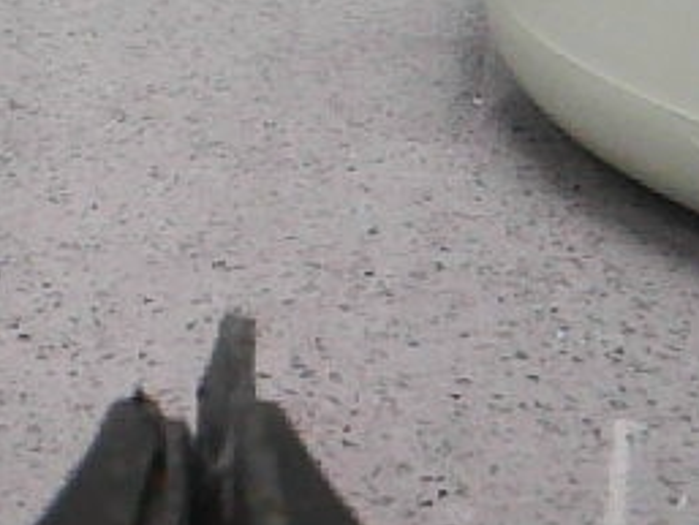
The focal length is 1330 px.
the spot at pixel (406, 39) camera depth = 0.434 meters.
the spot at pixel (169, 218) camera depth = 0.312 meters.
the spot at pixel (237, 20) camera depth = 0.438 meters.
